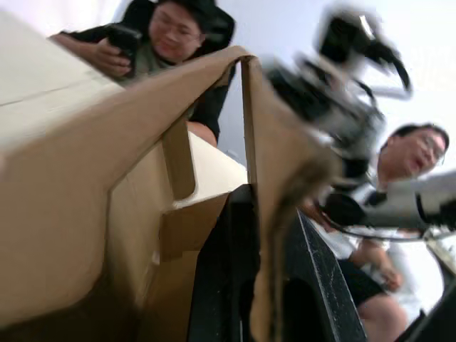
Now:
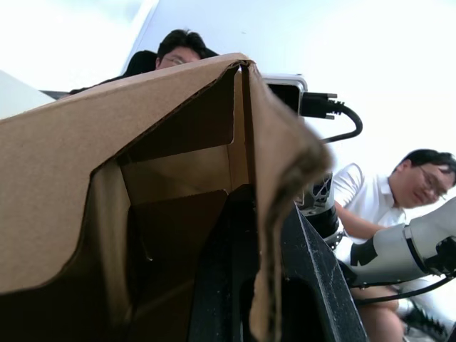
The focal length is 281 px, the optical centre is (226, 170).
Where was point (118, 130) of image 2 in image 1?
moved
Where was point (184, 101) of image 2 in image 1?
on the gripper
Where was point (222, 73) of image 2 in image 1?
on the gripper
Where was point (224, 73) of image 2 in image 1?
on the gripper
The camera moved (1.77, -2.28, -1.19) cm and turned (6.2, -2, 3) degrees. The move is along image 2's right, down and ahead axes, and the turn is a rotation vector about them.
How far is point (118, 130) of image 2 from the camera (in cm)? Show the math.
Same point in image 1: it moved, so can't triangulate
Depth by eye ≈ 5.7 cm
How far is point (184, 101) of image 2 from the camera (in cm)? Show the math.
Same point in image 1: it moves with the camera, so can't triangulate
Depth by eye ≈ 5.9 cm
